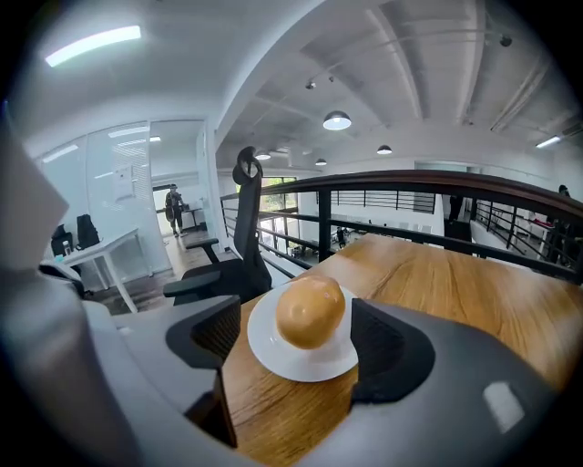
So how far is the surface at (225,150) from the surface at (221,233) (m)? Roughly is fine. Digits only.
3.8
How far away from the viewer does the surface at (202,264) sit (m)? Roughly is fine. Digits only.
1.9
Depth reading at the surface at (336,134) (m)? Roughly is fine. Digits only.
4.8
which is nearer, the surface at (225,150) or the surface at (373,297)
surface at (373,297)
What depth does the camera see the surface at (388,163) at (m)? Roughly is fine. Digits only.
4.3
